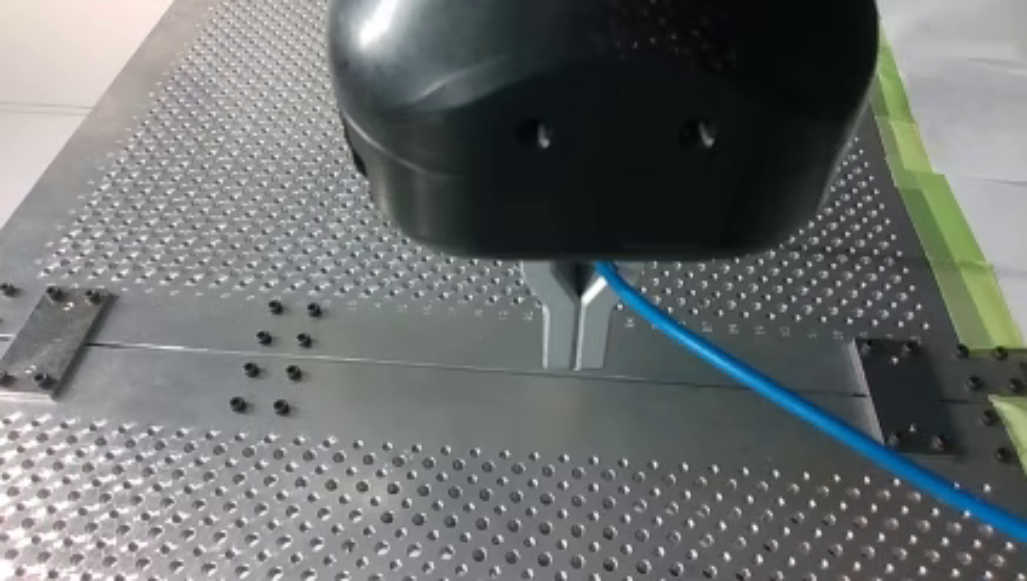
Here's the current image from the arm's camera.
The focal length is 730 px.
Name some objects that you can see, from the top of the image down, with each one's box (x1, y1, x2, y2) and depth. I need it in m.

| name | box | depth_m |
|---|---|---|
| green tape | [872, 31, 1025, 349] | 0.603 |
| black metal bracket | [0, 286, 114, 399] | 0.533 |
| black metal bracket | [853, 339, 959, 455] | 0.536 |

